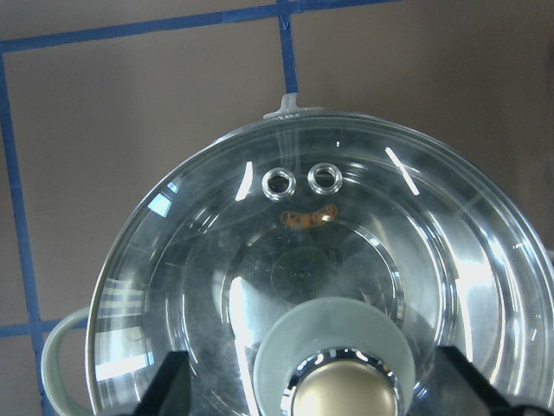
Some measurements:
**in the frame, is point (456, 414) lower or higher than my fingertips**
Lower

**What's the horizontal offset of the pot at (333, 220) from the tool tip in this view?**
Right 2.4cm

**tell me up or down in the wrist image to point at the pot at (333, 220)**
Up

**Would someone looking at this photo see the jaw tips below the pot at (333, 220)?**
Yes

